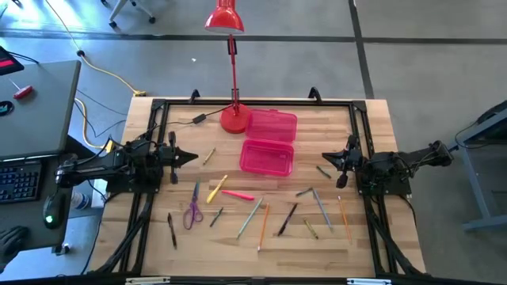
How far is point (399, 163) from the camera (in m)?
0.83
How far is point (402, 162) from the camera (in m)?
0.83
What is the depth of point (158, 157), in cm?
85.2
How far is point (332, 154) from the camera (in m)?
0.90
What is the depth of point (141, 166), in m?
0.85
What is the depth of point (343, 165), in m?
0.88
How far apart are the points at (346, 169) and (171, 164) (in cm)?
60.6
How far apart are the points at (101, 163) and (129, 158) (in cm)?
10.9
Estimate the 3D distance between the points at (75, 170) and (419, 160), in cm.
115.0
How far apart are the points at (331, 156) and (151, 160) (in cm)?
62.2
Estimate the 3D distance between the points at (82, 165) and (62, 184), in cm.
12.0
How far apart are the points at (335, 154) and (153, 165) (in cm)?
63.1
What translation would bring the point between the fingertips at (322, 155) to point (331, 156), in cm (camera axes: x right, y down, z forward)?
3.0, 0.2, -1.5
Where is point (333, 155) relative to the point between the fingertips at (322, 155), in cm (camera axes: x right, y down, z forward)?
3.4, -0.1, -1.9
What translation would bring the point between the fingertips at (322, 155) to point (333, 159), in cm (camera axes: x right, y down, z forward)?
3.5, 1.3, -2.6
